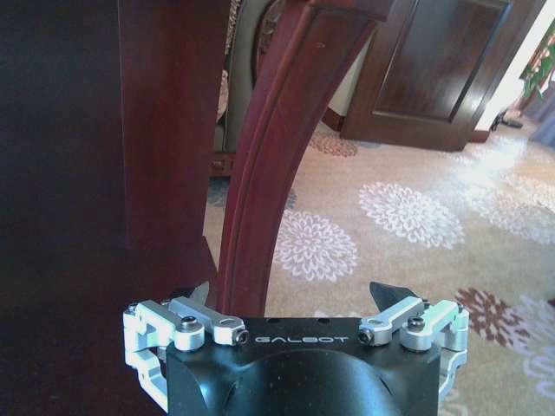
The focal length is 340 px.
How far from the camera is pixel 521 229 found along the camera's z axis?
1.445 metres

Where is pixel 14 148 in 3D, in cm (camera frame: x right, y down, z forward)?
(-45.8, -10.9, 59.4)

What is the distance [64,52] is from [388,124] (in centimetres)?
168.2

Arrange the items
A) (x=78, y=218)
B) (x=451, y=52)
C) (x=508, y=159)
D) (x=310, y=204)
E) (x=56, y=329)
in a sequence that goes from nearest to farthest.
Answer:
(x=56, y=329) → (x=78, y=218) → (x=310, y=204) → (x=451, y=52) → (x=508, y=159)

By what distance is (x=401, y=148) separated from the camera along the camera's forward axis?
1.938 meters

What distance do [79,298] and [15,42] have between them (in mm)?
455

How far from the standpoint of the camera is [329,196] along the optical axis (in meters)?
1.323

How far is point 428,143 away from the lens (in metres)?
2.004

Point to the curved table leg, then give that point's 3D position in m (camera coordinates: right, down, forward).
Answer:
(264, 182), at (-0.010, -0.032, 0.389)

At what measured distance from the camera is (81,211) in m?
0.702

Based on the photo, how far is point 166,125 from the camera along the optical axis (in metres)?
0.668

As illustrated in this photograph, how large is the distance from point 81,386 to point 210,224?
56.4cm

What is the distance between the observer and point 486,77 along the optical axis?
1860 mm

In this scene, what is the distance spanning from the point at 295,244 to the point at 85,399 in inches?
25.90

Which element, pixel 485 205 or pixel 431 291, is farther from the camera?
pixel 485 205

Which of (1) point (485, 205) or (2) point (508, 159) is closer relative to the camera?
(1) point (485, 205)

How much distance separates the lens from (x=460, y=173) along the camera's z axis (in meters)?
1.818

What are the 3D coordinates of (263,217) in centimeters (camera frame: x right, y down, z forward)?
(-1.3, 0.9, 42.4)
